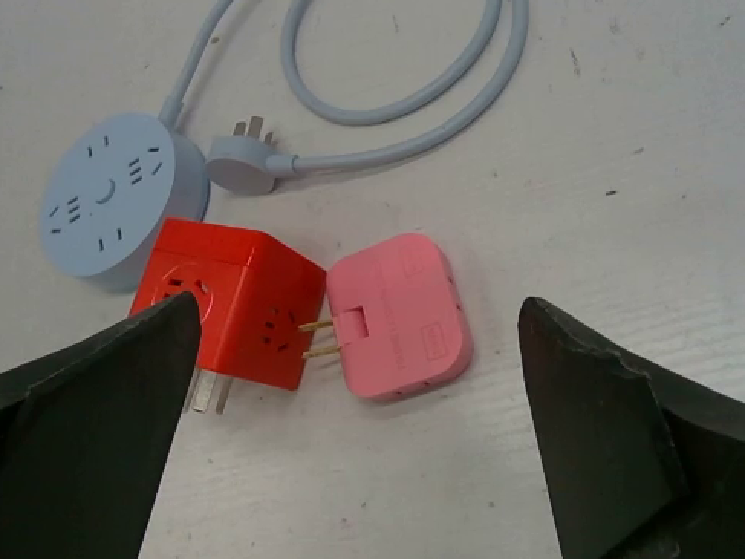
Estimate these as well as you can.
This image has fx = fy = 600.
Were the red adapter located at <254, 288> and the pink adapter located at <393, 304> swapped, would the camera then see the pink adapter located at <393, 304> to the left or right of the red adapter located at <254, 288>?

left

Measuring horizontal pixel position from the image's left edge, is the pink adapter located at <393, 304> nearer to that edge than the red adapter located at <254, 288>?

no

